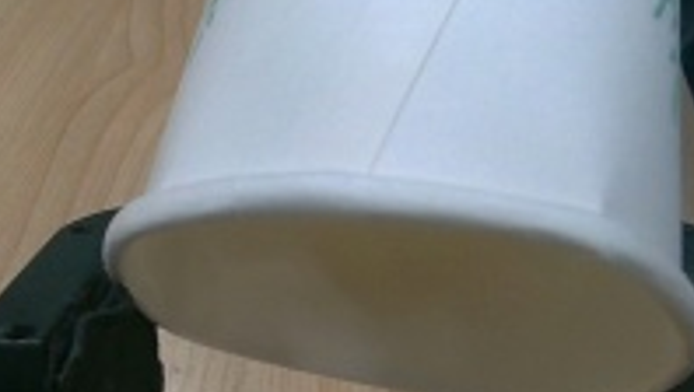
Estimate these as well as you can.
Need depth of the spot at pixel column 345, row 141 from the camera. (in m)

0.061

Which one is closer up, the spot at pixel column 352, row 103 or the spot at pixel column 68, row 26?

spot at pixel column 352, row 103

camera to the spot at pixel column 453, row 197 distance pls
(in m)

0.059

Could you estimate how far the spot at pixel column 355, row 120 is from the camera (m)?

0.062

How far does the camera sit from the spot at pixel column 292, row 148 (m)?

0.062

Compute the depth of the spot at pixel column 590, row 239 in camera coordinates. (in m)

0.059

